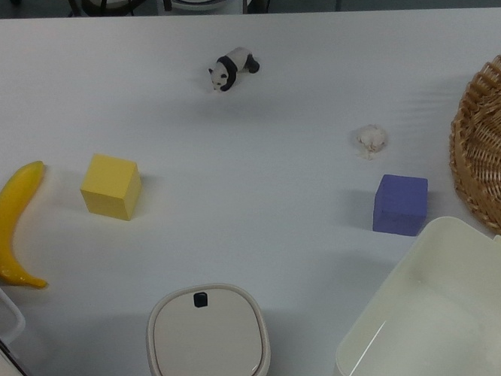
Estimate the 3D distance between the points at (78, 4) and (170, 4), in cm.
9.2
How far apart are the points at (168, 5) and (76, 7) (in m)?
0.09
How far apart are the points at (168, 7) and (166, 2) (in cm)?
0.7
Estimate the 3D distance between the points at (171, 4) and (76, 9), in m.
0.10
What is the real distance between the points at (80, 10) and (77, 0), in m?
0.01
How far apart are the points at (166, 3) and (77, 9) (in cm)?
9.1
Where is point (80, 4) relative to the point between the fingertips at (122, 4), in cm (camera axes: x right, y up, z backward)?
-4.2, -0.1, 0.4
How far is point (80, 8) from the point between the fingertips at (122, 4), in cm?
4.3
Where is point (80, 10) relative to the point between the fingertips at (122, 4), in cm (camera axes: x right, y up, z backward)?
-4.2, -0.8, 0.6
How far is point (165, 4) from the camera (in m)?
0.68
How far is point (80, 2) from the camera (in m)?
0.69
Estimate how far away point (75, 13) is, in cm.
68.1
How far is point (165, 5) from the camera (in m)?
0.68
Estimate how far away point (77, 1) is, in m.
0.68
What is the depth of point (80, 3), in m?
0.69
